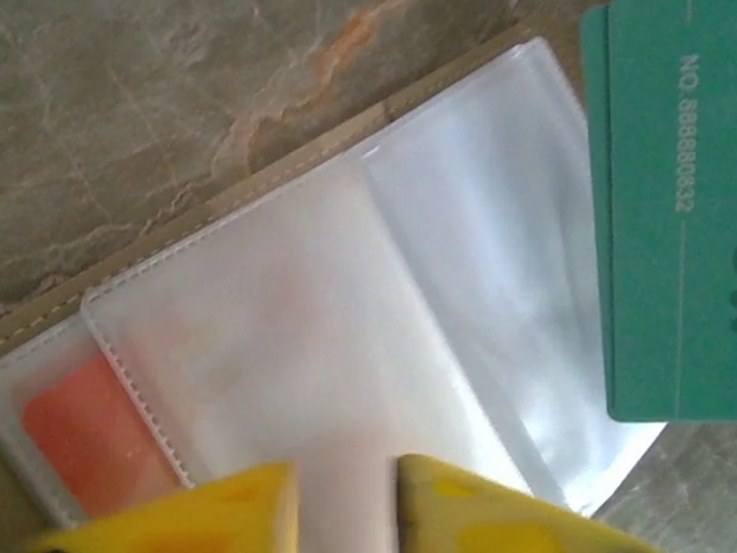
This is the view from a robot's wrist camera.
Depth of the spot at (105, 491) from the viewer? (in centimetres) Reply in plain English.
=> About 9.5cm.
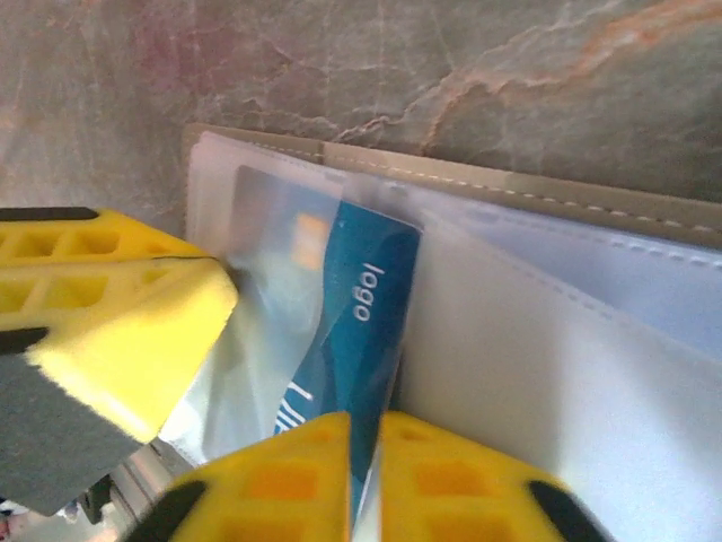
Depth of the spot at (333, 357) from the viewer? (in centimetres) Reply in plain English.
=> About 9.2cm.
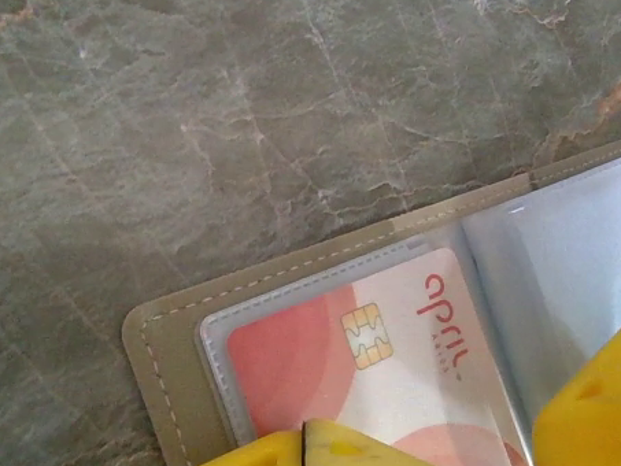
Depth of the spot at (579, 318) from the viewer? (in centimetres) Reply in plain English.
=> About 13.2cm.
